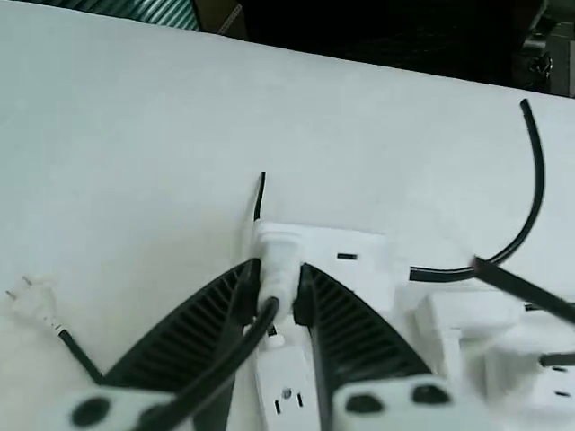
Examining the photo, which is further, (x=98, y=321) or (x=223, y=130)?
(x=223, y=130)

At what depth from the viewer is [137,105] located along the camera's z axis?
37.9 cm

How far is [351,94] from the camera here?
0.362 m

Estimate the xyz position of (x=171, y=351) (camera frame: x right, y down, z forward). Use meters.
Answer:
(-0.025, 0.031, 0.091)

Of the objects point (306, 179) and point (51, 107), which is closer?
point (306, 179)

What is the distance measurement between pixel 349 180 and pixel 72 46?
33.5 centimetres

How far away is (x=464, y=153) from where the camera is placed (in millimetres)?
319

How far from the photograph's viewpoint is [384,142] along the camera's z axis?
0.332 metres

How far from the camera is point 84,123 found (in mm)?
374

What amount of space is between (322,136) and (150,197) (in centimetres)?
14.8

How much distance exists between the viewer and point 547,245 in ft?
0.903

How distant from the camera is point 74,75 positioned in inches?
16.11

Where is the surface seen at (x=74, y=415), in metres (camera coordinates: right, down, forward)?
(-0.036, 0.035, 0.070)

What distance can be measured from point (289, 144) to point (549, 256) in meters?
0.203

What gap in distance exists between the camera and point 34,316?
280mm

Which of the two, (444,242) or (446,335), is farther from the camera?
(444,242)

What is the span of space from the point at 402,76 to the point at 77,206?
0.976ft
